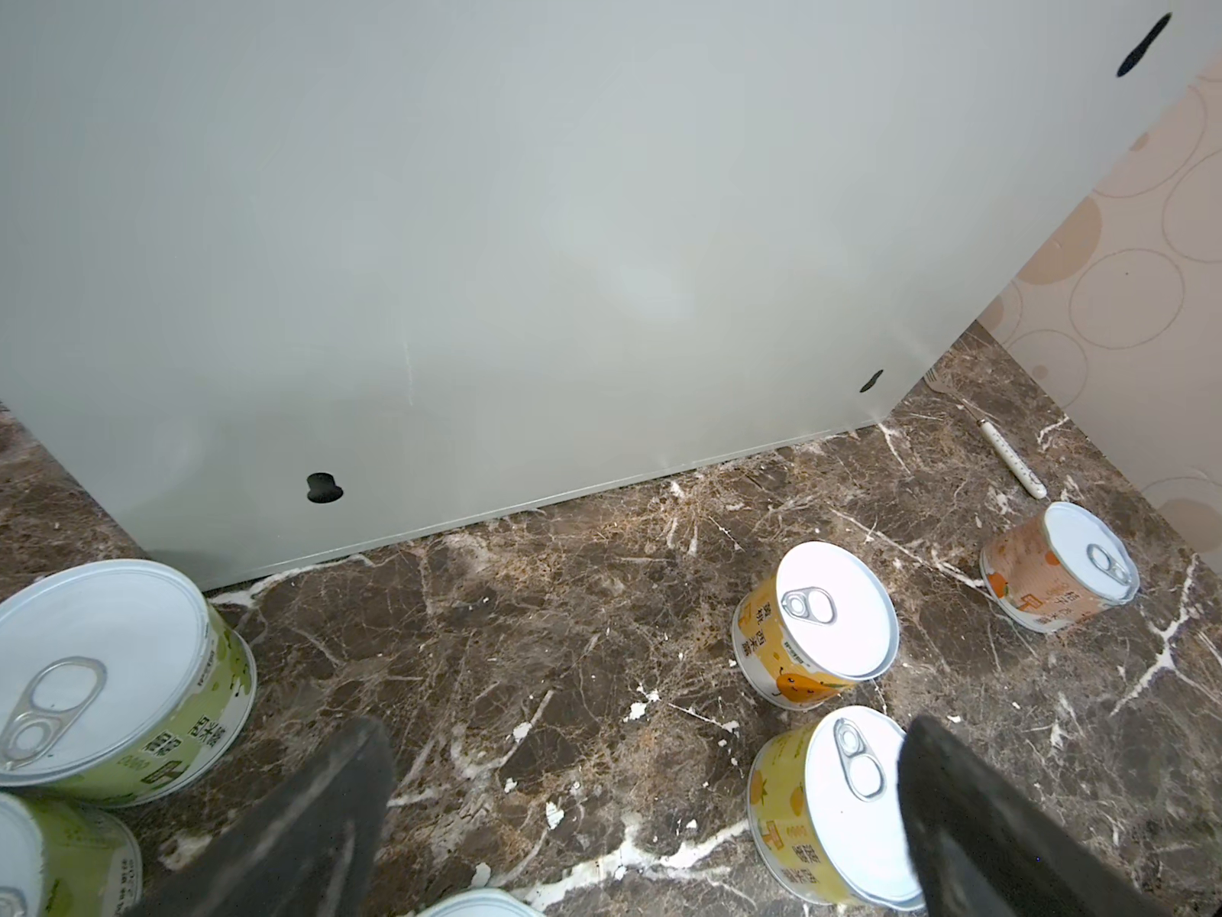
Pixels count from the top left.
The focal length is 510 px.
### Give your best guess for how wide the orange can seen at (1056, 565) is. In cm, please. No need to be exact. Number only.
10

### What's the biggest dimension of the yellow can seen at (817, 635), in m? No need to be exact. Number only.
0.10

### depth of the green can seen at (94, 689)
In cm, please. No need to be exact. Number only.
18

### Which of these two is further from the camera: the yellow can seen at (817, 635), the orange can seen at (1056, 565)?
orange can

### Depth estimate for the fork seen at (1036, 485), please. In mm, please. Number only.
486

